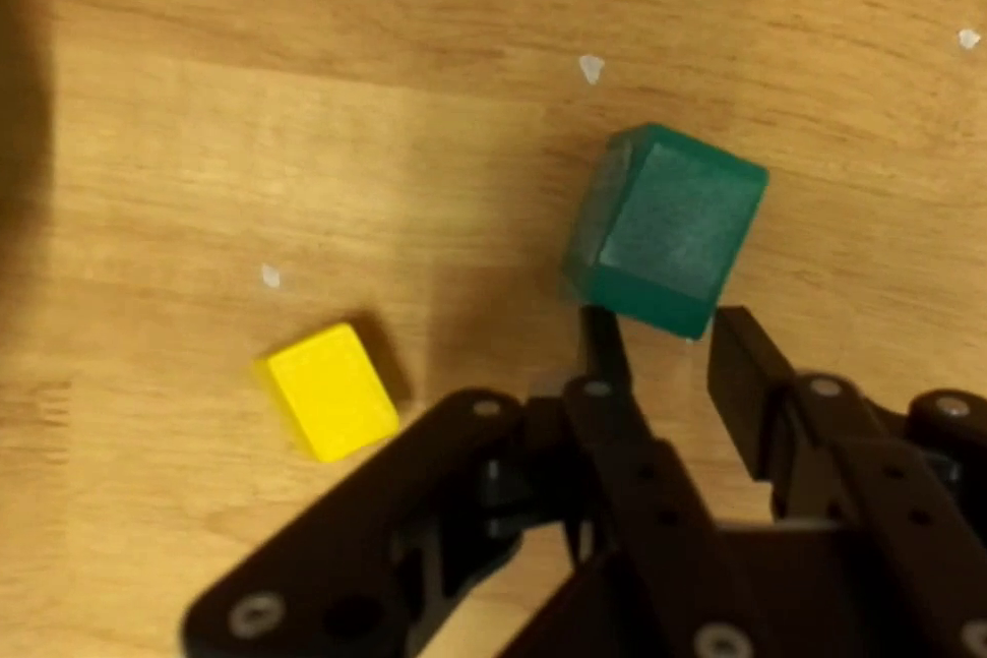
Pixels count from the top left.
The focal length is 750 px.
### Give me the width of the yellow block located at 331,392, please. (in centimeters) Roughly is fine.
About 2 centimeters

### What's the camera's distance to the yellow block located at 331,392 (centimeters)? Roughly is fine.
About 17 centimeters

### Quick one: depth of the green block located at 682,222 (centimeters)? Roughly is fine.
About 15 centimeters

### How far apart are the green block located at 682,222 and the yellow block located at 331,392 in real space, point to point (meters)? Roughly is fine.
About 0.09 meters

